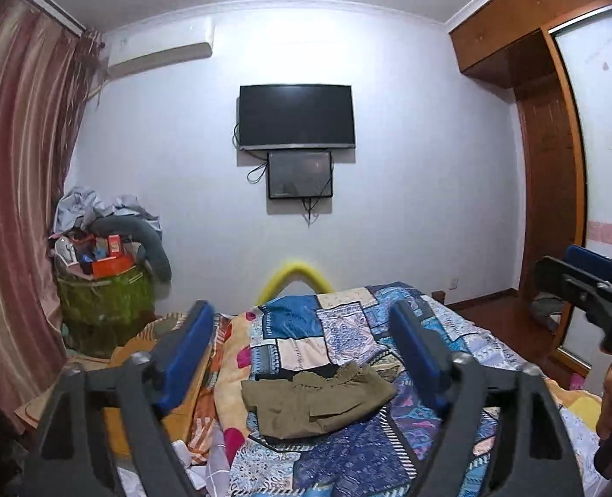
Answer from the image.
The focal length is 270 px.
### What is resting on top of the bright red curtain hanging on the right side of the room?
The curtain is on the left, not the right.

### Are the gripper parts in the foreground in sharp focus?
No, the gripper parts in the foreground appear blurred.

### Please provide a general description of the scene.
The photo shows a bedroom with a bed covered in a patterned, mostly blue patchwork fabric, on which a folded olive-brown garment lies. Two dark screens are mounted one above the other on a pale wall, with an air conditioner near the ceiling and a curtain to the left. Dark gripper parts with blue sections are visible in the foreground.

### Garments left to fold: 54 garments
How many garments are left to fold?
There are 54 garments left to fold.

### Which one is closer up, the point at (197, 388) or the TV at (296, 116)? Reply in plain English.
The point at (197, 388) is nearer the lens.

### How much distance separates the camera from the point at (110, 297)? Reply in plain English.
Maybe 3.9 feet.

